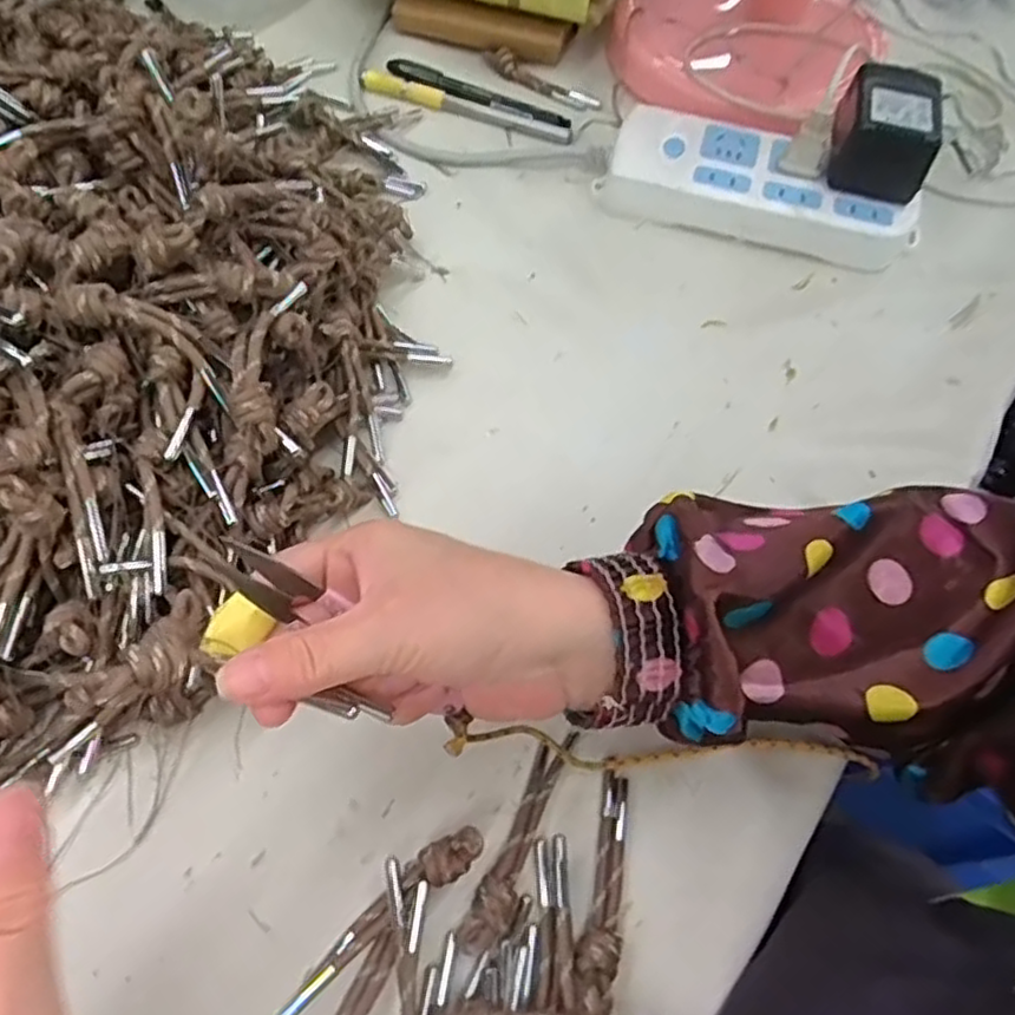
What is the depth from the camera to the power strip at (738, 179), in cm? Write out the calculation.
Edges: (612, 154), (917, 226)
Actual span across the view ≈ 19.6 cm
Span in pixels = √((917 - 612)² + (226 - 154)²) = 313 px
Focal length ≈ 790 px
Depth = focal length × actual span / span in pixels = 790 × 19.6 / 313 = 49.5 cm
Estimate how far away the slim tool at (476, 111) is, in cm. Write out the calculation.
Edges: (359, 77), (572, 136)
Actual span across the view ≈ 14.9 cm
Span in pixels = √((572 - 359)² + (136 - 77)²) = 221 px
Depth = focal length × actual span / span in pixels = 790 × 14.9 / 221 = 53.3 cm
